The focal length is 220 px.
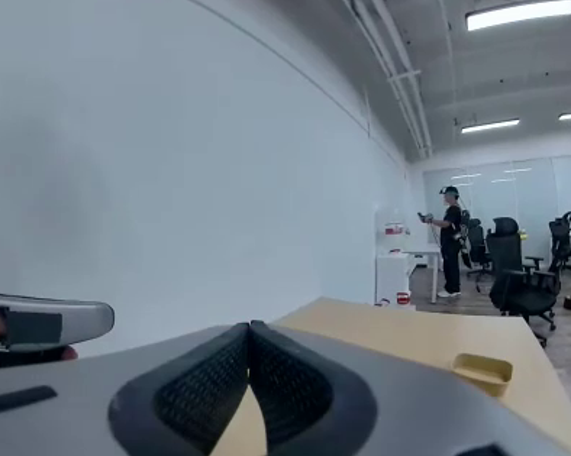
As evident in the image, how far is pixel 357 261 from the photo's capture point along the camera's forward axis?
1708 millimetres

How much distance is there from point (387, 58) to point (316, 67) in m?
0.891

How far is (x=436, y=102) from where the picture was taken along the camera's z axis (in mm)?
3708

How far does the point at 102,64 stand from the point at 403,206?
4.078m

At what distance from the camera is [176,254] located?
1.874 ft

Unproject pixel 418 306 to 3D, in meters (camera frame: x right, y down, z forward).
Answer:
(1.729, 1.013, 2.623)

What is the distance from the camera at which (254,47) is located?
848mm

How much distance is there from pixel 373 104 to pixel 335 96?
1.319 metres

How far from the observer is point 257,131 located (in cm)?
85.0

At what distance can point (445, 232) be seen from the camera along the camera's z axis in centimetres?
294.1

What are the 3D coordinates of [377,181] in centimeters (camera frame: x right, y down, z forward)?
(99.9, -48.7, 228.7)

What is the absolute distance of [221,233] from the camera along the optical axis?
70.3 cm

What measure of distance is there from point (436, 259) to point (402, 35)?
3008mm

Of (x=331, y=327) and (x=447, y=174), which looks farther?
(x=447, y=174)

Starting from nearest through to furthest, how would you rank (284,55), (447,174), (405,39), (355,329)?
(355,329) → (284,55) → (405,39) → (447,174)

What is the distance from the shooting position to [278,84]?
0.985 m

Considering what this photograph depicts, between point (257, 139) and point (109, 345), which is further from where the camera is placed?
point (257, 139)

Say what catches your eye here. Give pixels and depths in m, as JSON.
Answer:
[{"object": "table", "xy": [428, 345], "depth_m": 0.636}]
